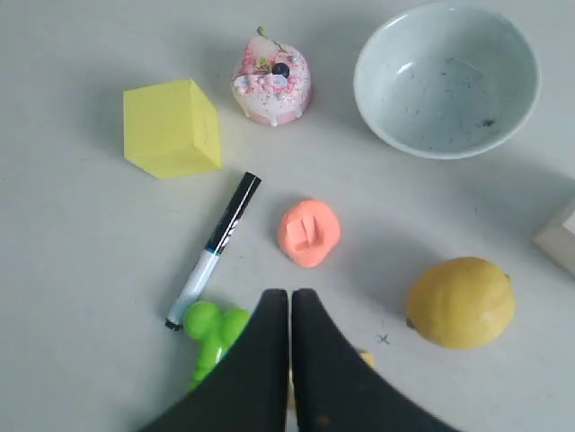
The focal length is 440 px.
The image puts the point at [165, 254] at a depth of 0.398 m.
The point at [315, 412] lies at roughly 0.065 m from the camera.
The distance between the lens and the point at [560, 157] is 0.347 m.
